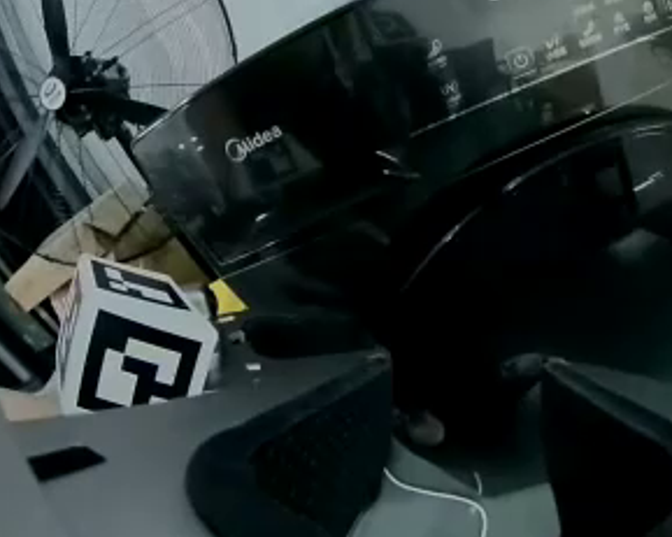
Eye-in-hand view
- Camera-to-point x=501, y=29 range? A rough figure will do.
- The depth is 6 inches.
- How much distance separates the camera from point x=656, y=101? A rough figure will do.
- Maybe 6 inches.
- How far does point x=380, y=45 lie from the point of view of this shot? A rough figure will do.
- Around 7 inches.
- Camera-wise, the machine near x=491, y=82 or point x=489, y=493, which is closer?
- Looks like the machine near x=491, y=82.
